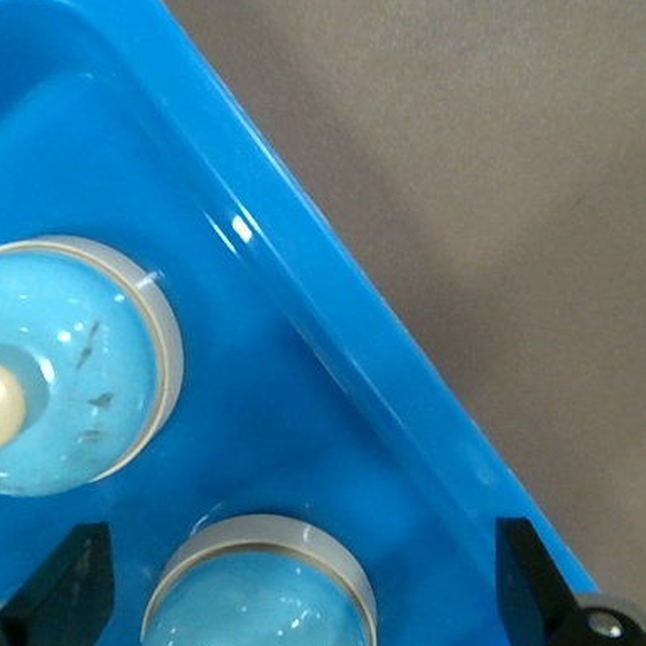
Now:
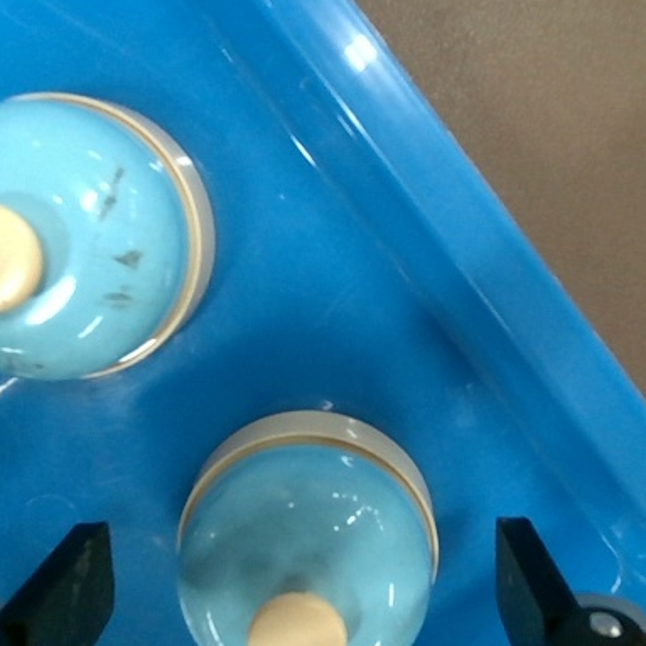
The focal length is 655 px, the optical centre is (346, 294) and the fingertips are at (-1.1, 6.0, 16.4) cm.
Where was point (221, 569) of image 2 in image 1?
out of view
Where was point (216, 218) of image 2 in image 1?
[185, 342]
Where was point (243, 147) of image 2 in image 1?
[208, 279]
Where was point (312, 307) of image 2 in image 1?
[268, 422]
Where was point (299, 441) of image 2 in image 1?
[253, 547]
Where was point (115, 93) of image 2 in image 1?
[96, 231]
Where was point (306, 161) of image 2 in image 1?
[258, 289]
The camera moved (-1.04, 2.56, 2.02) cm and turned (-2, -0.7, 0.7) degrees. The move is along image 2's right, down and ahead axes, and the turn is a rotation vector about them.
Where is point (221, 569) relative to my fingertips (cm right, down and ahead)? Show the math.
Same point in image 1: out of view, so can't triangulate
Depth by eye ≈ 13.8 cm
Right of the camera = (x - centre x) * depth / focal length = (221 - 346) * 13.8 / 655 = -2.6 cm
Down from the camera = (y - centre y) * depth / focal length = (569 - 294) * 13.8 / 655 = 5.8 cm
Offset = (right, down, depth) - fingertips = (-2.6, 5.8, 13.8) - (-1.1, 6.0, 16.4) = (-1.5, -0.2, -2.6) cm
Between the fingers? maybe
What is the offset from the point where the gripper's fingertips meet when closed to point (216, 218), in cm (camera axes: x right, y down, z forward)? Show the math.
Same point in image 1: (185, 342)
Lens distortion: small
Without the rotation = (185, 342) rotated by (2, 0.7, -0.7) degrees = (194, 321)
Disparity in y = 321 - 218 = 103 px
Pixels from centre = 321 - 294 = 27 px
Depth = (focal length * move down - pixels from centre * move ahead) / disparity = (655 * 2.56 - 27 * 2.02) / 103 = (1676.8 - 54.54) / 103 = 1622.26 / 103 = 15.8 cm
Right of the camera = (x - centre x) * depth / focal length = (216 - 346) * 15.8 / 655 = -3.1 cm
Down from the camera = (y - centre y) * depth / focal length = (218 - 294) * 15.8 / 655 = -1.8 cm
Offset = (right, down, depth) - fingertips = (-3.1, -1.8, 15.8) - (-1.1, 6.0, 16.4) = (-2.0, -7.8, -0.6) cm
Between the fingers? no
